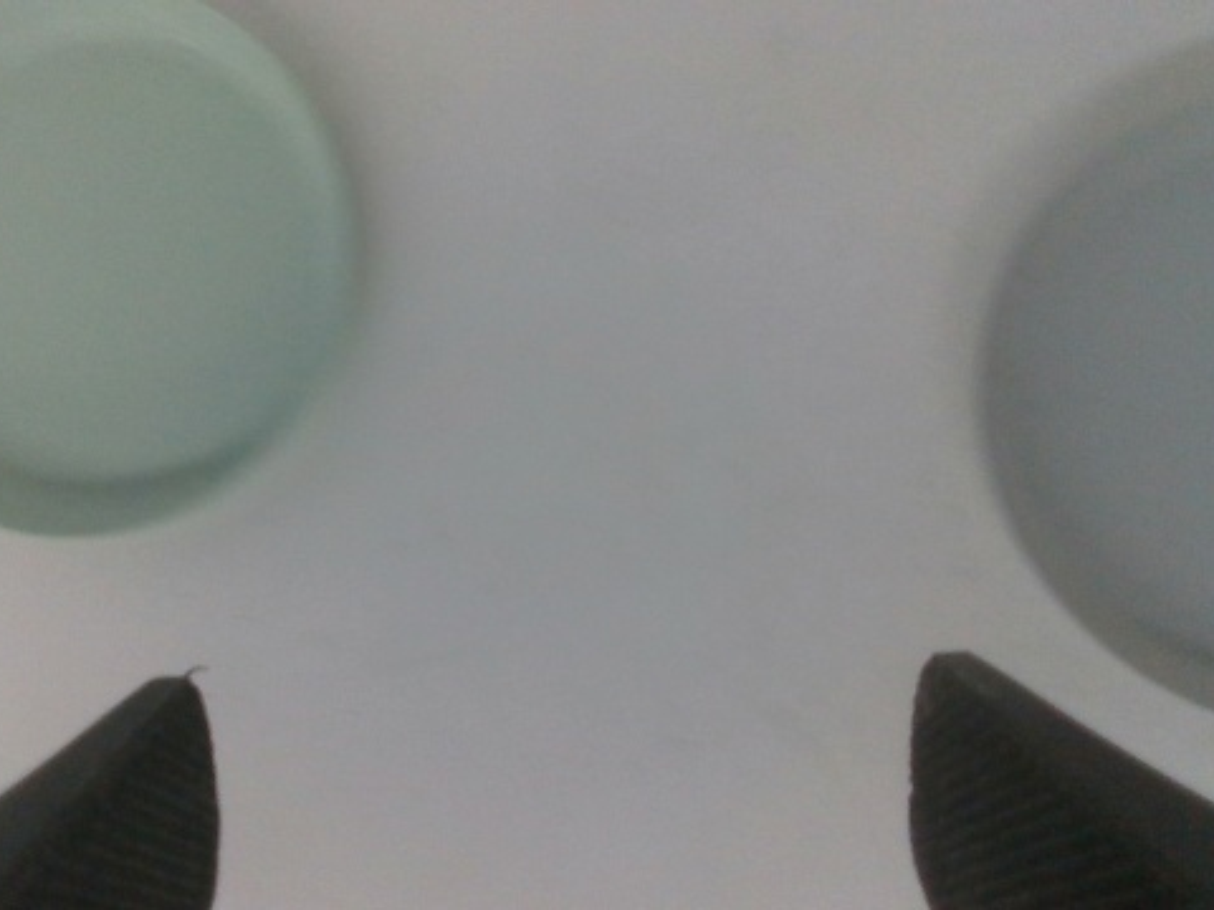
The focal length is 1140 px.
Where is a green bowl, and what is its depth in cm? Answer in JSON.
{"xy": [94, 266], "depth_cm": 39.6}
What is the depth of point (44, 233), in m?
0.399
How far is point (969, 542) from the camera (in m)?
0.350
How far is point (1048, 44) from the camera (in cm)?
36.7
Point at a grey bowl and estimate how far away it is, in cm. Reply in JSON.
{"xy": [1184, 380], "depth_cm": 35.0}
